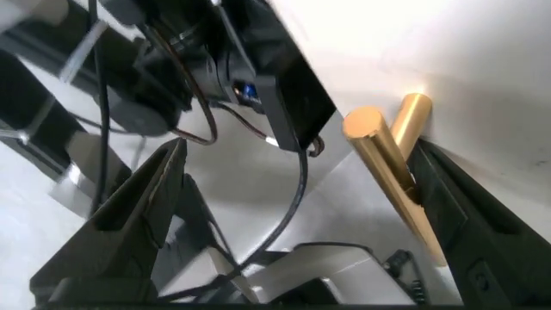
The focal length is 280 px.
<question>Of the point at (366, 182) and the point at (201, 42), which sits deeper in the scene?
[1] the point at (201, 42)
[2] the point at (366, 182)</question>
<answer>[2]</answer>
<question>Give me the depth of the point at (331, 142).
[1] 2096 mm
[2] 832 mm
[3] 1320 mm</question>
<answer>[2]</answer>
<question>Are the camera and the point at (214, 63) separated by more than 100 mm?
[1] Yes
[2] No</question>
<answer>[1]</answer>
<question>Relative to the camera, is the point at (82, 103) nearer than the point at (324, 232)?
[1] Yes
[2] No</question>
<answer>[1]</answer>
<question>Find the distance between the point at (351, 201) and the camera.
[1] 1260 mm
[2] 839 mm
[3] 1890 mm
[4] 559 mm</question>
<answer>[2]</answer>
<question>Estimate the real-world distance between the point at (201, 42) and the point at (82, 103).
[1] 873 mm
[2] 416 mm
[3] 1834 mm</question>
<answer>[2]</answer>
<question>Work out how far the point at (351, 201) is from the point at (331, 142).
[1] 278 mm
[2] 186 mm</question>
<answer>[2]</answer>
